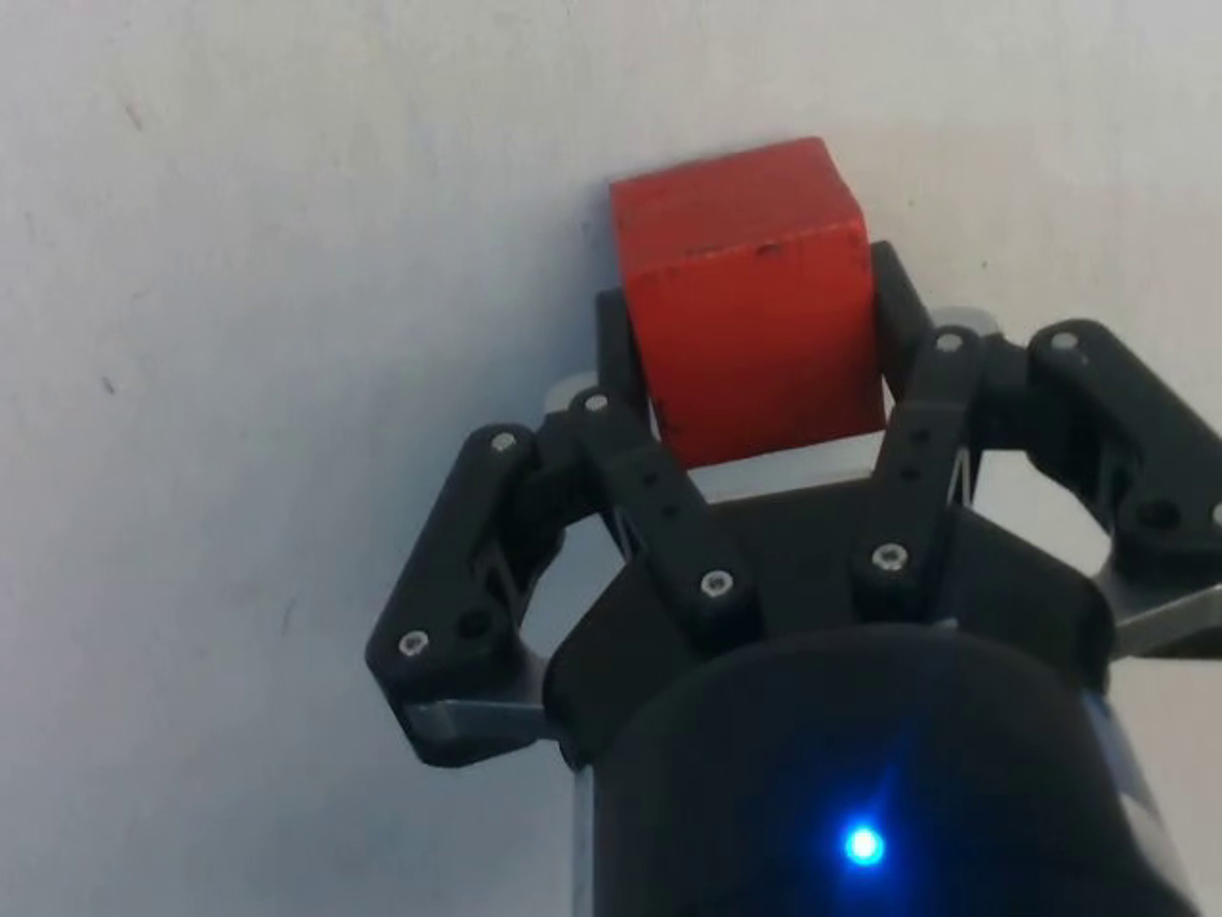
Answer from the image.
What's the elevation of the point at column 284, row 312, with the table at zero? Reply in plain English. It's 0.0 cm up.
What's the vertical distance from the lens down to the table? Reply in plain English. It's 26.4 cm up.
